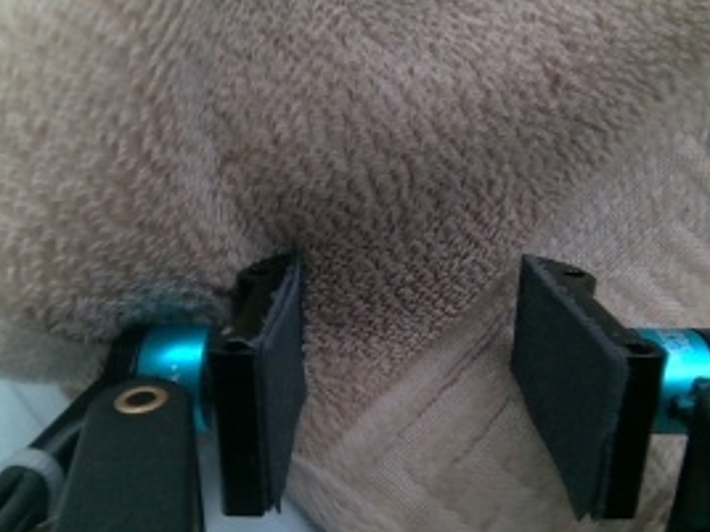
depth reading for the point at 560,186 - 4.4 inches
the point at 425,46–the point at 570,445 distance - 2.6 inches
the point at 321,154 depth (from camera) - 3.6 inches
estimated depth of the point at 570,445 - 3.1 inches
